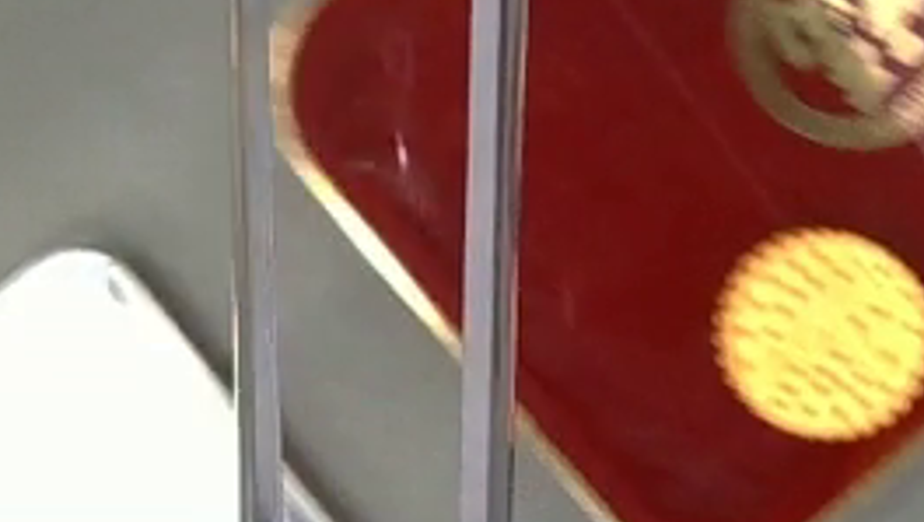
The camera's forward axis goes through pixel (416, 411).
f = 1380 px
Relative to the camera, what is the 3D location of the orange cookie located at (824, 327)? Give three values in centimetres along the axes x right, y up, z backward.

(9.3, 1.9, -31.4)

